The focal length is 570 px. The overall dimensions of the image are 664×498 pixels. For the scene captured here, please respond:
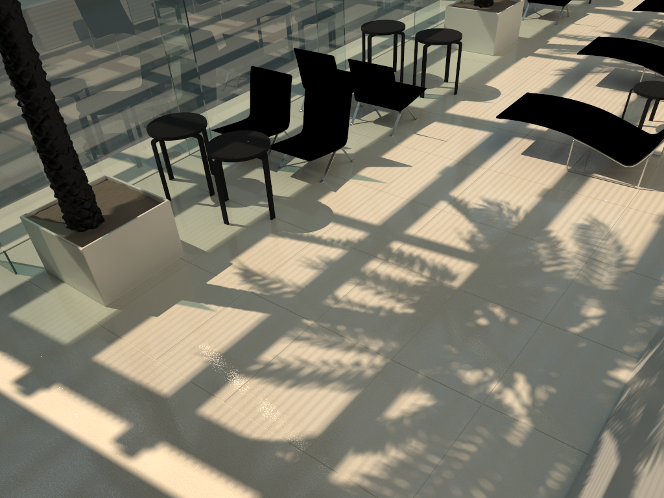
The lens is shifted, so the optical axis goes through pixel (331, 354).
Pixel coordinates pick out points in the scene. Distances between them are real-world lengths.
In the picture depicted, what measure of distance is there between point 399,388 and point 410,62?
7.51 m

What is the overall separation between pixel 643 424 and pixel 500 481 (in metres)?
1.06

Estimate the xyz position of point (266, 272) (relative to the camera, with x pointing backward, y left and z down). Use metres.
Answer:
(-5.62, 0.65, -0.82)

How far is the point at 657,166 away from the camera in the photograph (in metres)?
6.75

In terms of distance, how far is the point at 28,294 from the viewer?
5.54 meters

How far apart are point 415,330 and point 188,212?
3200mm

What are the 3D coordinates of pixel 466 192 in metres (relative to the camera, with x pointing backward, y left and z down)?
(-6.52, -1.55, -1.86)

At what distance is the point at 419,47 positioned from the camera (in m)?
10.2

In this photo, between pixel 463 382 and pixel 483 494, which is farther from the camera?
pixel 463 382

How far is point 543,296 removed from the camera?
5148 millimetres

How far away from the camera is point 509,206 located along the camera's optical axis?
627 centimetres

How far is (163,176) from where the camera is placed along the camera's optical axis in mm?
6492

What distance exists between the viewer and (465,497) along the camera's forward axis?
3.74 metres

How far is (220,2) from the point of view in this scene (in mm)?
6996

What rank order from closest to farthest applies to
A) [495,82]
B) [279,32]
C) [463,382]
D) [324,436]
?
1. [324,436]
2. [463,382]
3. [279,32]
4. [495,82]

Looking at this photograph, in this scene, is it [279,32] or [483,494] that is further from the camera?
[279,32]

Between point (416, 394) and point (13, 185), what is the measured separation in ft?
15.5

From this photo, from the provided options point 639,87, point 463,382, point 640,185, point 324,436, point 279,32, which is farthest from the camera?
point 279,32

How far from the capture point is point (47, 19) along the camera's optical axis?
5.52 meters

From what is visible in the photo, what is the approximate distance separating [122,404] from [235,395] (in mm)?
892

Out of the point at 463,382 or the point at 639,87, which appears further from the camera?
the point at 639,87

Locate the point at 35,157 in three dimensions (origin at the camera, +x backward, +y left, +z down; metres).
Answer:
(-5.96, 3.12, -2.08)

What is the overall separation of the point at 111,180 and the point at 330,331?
2905 mm
